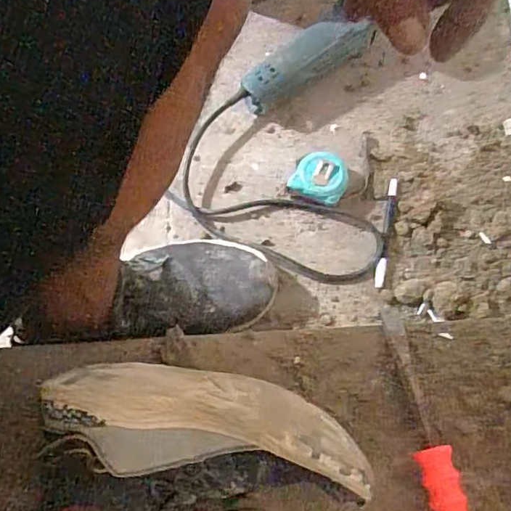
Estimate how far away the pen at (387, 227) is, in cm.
65.5
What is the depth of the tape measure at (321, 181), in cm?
65.8
